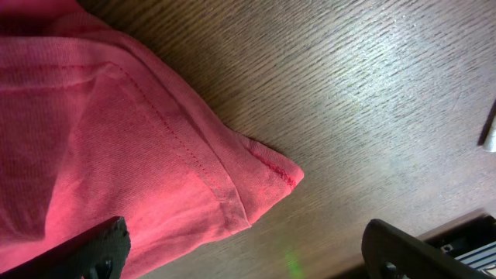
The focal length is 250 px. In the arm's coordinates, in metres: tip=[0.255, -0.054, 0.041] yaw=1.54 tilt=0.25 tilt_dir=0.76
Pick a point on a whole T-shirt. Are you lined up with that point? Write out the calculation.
Whole T-shirt: pixel (119, 148)
Where the gripper would land: (230, 156)
Offset right in the picture ≈ -0.053 m
Offset up in the picture ≈ 0.010 m
Picture right, in the arm's axes = (cos(yaw), sin(yaw)) = (cos(1.54), sin(1.54)) = (0.031, 1.000)
Picture up, in the arm's axes = (-sin(yaw), cos(yaw)) = (-1.000, 0.031)
Move = offset right * picture right + offset up * picture up = -0.053 * (0.031, 1.000) + 0.010 * (-1.000, 0.031) = (-0.012, -0.053) m
Goal = tip + move = (0.255, -0.054) + (-0.012, -0.053) = (0.243, -0.107) m
Length of the move = sqrt((-0.012)^2 + (-0.053)^2) = 0.054 m
Lined up (within 0.02 m)? 0.054 >= 0.02, so no
